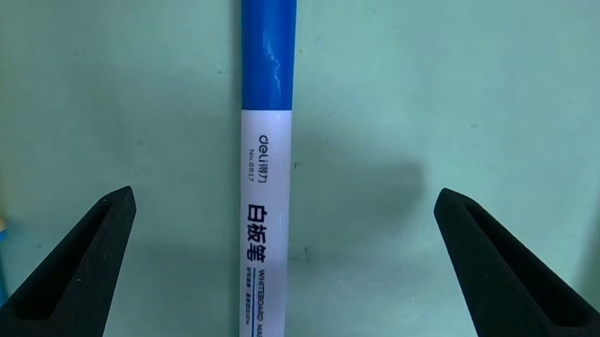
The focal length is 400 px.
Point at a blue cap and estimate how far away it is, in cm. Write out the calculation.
Position in the image: (272, 82)
Opposite edges: (242, 54), (294, 54)
Size in the image = 294 - 242 = 52 px
Physical size ≈ 1.6 cm
Depth = focal length * physical size / size in the image = 400 * 1.6 / 52 = 12.3 cm
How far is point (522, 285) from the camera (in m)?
0.091
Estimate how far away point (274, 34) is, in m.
0.113
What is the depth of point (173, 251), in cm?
14.4
